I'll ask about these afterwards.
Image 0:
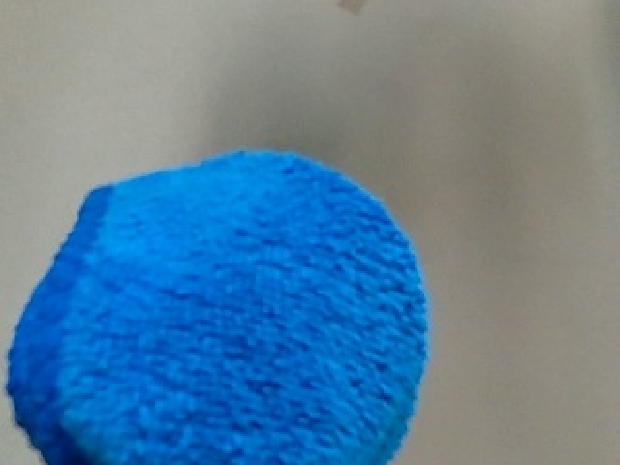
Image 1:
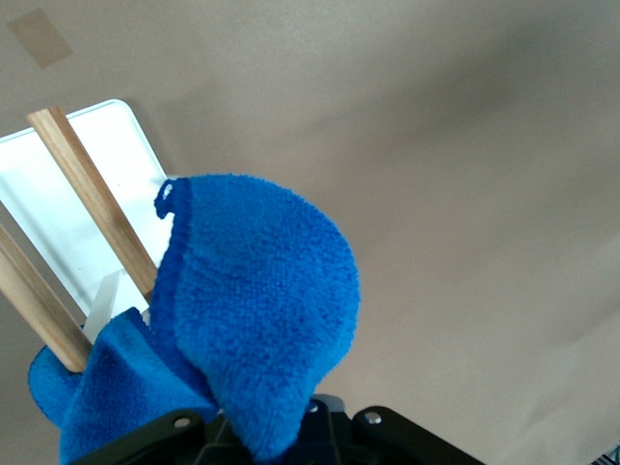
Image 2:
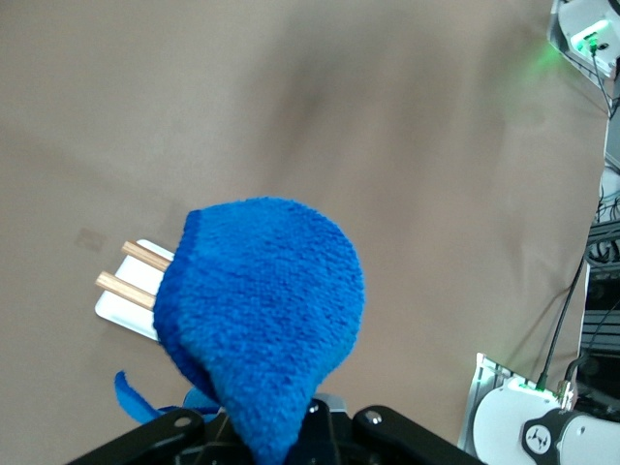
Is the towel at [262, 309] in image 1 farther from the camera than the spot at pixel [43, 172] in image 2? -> no
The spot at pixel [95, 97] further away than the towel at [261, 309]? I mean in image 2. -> yes
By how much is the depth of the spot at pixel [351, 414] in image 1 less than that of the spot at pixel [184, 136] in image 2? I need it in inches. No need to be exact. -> 4
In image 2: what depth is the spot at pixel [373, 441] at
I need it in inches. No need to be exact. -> 4
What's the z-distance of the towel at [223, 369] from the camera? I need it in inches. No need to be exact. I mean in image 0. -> 4
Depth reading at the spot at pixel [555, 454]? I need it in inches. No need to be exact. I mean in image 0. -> 23
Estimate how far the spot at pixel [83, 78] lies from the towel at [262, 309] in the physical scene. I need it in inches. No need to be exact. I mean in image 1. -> 10
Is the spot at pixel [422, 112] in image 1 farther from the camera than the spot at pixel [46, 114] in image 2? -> no
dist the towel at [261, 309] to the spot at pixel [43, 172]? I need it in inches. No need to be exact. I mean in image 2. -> 19
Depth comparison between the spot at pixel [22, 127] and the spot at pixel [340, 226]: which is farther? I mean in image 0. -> spot at pixel [22, 127]
